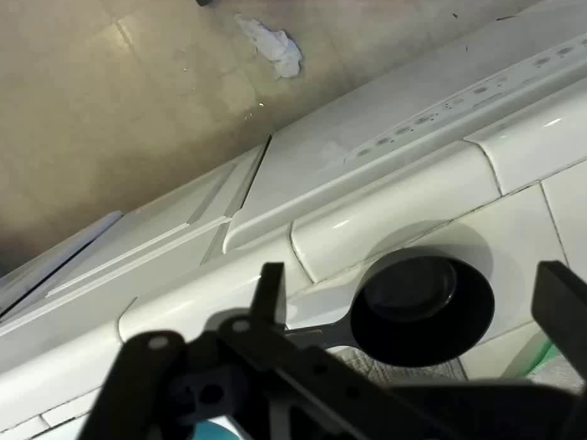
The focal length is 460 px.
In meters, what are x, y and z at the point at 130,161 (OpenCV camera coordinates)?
(-0.450, -0.162, 1.324)

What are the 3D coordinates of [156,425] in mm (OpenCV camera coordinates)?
(-25, 37, 86)

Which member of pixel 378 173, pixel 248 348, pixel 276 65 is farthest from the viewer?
pixel 276 65

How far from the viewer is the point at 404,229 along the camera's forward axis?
0.36 m

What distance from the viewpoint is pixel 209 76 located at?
124.5 cm

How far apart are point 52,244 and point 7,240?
0.12m

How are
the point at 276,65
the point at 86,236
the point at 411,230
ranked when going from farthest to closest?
the point at 276,65
the point at 86,236
the point at 411,230

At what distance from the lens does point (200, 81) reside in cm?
125.0

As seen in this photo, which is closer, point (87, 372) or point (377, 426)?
point (377, 426)

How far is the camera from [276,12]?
118.1 centimetres

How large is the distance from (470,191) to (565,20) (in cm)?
41.8

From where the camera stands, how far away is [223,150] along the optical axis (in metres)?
1.31

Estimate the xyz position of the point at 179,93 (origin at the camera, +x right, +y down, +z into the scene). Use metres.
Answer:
(-0.300, -0.336, 1.263)

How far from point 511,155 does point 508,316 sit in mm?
139

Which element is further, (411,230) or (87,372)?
(87,372)

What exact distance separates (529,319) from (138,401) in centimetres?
37.4

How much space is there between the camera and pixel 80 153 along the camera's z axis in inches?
52.00

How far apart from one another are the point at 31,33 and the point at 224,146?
1.787ft

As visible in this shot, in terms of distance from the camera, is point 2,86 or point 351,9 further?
point 2,86

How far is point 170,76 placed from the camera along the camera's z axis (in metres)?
1.25

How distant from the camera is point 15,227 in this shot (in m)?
1.39

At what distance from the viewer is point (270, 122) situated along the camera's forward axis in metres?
1.28

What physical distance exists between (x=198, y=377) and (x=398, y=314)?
0.951ft
